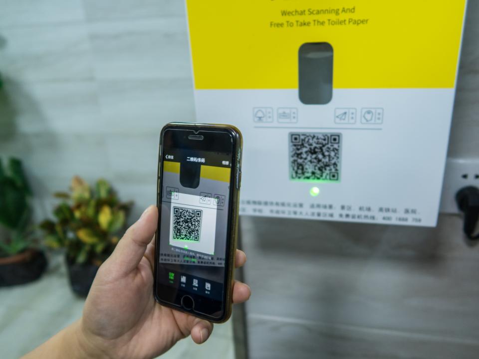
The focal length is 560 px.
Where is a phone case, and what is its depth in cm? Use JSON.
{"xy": [231, 219], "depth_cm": 39.4}
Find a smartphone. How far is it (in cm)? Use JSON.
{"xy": [197, 217], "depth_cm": 40.5}
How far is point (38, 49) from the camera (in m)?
0.598
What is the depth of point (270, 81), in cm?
40.4
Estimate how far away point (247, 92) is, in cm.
41.0
